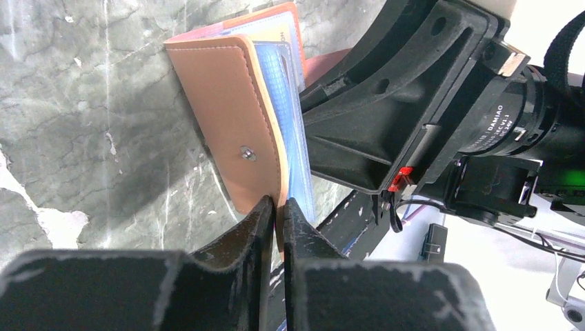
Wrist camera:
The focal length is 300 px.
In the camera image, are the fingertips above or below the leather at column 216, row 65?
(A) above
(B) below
(B) below

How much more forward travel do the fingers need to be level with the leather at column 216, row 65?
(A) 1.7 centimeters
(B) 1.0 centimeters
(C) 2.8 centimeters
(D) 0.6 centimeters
(C) 2.8 centimeters

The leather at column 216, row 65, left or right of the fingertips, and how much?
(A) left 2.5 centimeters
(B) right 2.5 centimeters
(A) left 2.5 centimeters

